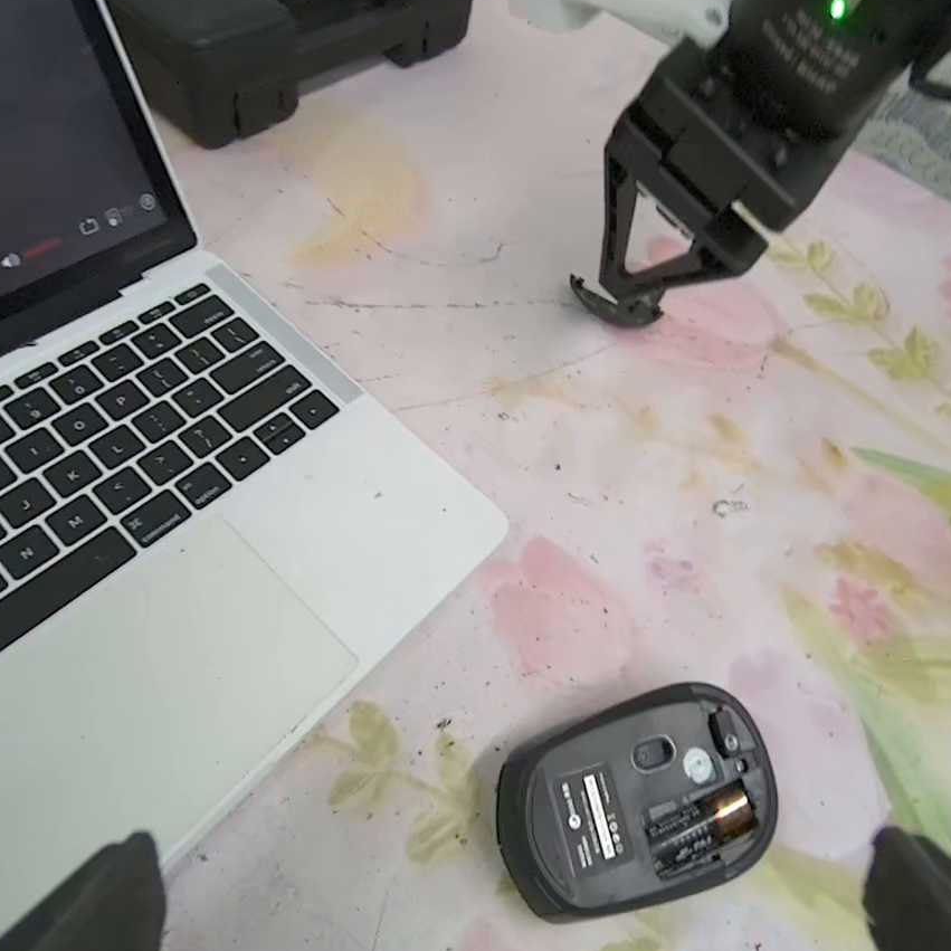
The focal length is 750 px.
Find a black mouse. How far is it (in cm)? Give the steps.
Position in the image: (639, 805)
Edge pixels: (503, 858), (769, 756)
Size in pixels = sqrt((769 - 503)**2 + (858 - 756)**2) = 285 px
Actual size ~ 9.6 cm
Distance from the camera = focal length * actual size / size in pixels = 750 * 9.6 / 285 = 25.3 cm
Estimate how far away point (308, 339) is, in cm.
37.5
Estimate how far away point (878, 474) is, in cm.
38.8
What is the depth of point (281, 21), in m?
0.424
